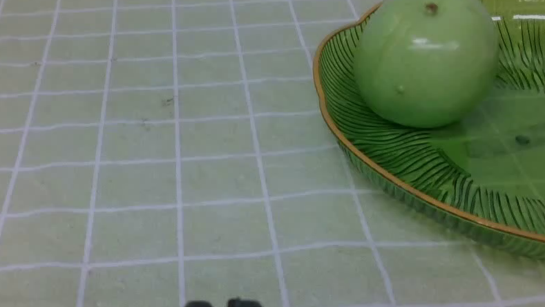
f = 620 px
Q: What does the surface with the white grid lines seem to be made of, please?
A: Fabric, like a tablecloth
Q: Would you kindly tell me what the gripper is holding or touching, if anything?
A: Nothing visible
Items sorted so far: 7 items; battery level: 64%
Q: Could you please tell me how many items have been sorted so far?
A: 7 items
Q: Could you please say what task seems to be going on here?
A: Handling tableware or produce on a table
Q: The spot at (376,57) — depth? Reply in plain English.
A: Looking through the camera, the spot at (376,57) is about 0.365 m away.
